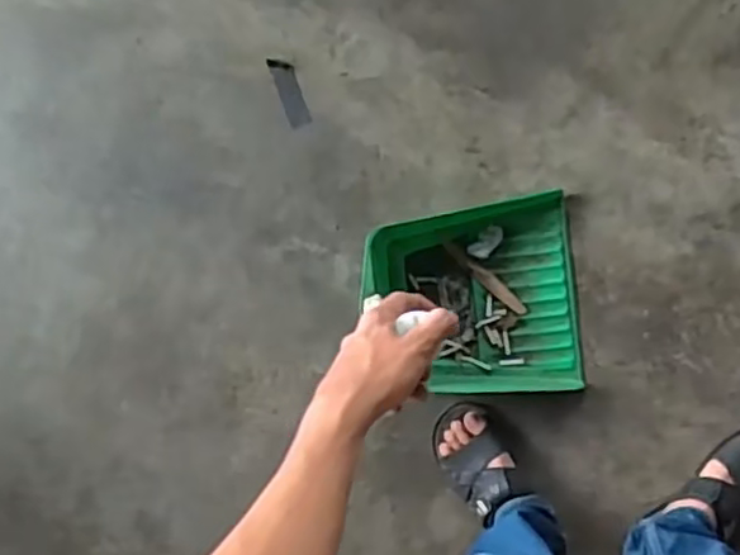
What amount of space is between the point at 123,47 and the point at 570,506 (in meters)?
0.995

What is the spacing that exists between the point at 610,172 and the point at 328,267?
1.489ft

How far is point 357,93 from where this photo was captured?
49.56 inches

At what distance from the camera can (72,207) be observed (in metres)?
1.357

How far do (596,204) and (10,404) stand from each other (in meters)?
0.998

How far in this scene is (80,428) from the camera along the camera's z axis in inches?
52.51

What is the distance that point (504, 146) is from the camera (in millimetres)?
1223

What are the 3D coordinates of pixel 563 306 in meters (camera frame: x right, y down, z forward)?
(0.289, 0.043, 1.201)

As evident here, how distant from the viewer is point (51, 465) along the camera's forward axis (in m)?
1.331

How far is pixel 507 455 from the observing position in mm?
1188

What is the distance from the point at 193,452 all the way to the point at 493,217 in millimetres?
598

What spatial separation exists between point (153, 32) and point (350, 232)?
0.449 metres

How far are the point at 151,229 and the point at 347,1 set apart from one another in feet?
1.553

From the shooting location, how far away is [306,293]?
1.285 m

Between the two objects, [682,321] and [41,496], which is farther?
[41,496]

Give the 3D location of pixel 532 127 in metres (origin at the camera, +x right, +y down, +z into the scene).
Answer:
(0.245, -0.226, 1.210)

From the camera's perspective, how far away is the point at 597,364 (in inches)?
47.11

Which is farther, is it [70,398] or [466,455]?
[70,398]

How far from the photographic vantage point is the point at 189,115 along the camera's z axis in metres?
1.283

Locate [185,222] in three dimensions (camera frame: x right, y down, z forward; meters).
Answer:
(-0.294, -0.088, 1.294)

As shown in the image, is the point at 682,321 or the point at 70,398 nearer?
the point at 682,321
